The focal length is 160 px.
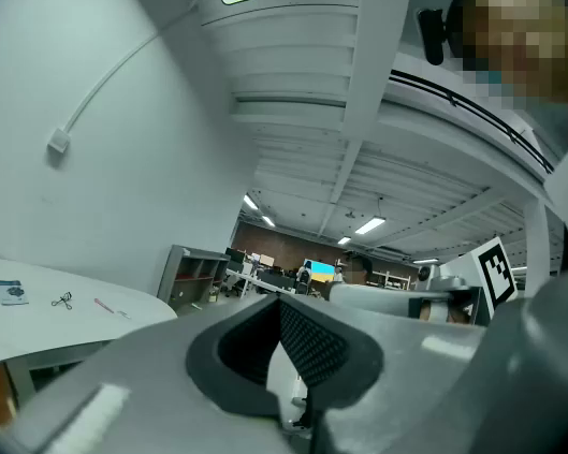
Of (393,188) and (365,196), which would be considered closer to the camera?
(393,188)

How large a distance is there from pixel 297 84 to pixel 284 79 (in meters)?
0.123

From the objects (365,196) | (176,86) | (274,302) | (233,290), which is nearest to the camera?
(274,302)

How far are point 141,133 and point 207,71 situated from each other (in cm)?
74.8

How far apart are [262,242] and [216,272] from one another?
9.017 ft

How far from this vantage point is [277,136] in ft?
5.837

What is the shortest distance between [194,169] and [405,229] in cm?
393.9

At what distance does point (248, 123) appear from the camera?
64.98 inches

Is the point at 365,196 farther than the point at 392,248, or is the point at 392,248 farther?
the point at 392,248

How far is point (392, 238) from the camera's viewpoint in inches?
138.75

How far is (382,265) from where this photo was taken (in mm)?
4269

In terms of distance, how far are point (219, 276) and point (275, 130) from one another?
184.1 centimetres

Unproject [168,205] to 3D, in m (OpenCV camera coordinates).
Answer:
(-0.843, -0.147, 1.011)

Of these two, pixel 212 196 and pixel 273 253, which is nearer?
pixel 212 196

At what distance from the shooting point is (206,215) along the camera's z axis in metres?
1.486

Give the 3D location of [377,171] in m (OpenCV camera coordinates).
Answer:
(1.207, -0.700, 1.856)

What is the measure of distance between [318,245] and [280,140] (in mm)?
3186

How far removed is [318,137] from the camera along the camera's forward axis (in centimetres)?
161.8

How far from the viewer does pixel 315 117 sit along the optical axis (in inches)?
47.52

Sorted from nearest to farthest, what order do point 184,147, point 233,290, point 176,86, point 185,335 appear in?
point 185,335, point 176,86, point 184,147, point 233,290

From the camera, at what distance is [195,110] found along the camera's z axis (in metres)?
0.937

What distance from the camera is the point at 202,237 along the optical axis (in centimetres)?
150.7

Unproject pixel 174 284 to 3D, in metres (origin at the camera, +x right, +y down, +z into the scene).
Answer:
(-0.963, 0.532, 1.234)
